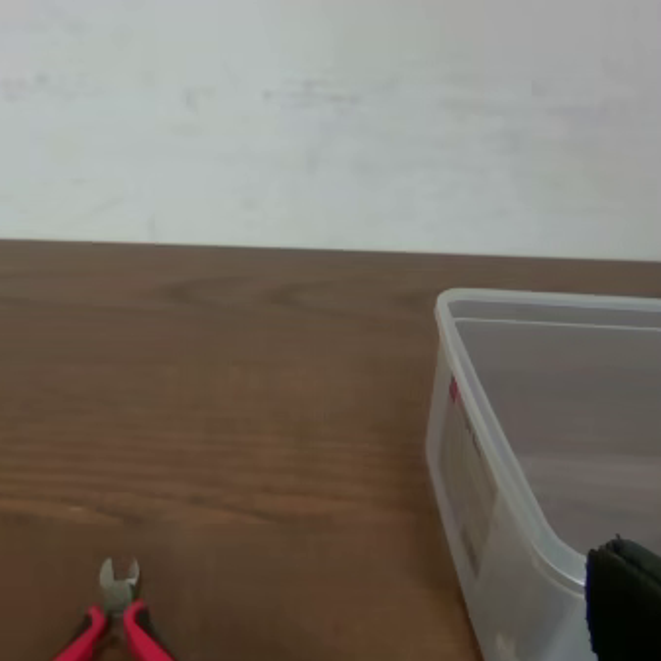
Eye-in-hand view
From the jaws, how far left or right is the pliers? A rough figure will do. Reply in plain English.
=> My estimate is 7cm to the left.
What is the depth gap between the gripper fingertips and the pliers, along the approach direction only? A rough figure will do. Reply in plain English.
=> The pliers: 12cm.
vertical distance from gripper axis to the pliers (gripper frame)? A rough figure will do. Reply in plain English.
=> Just 15cm down.
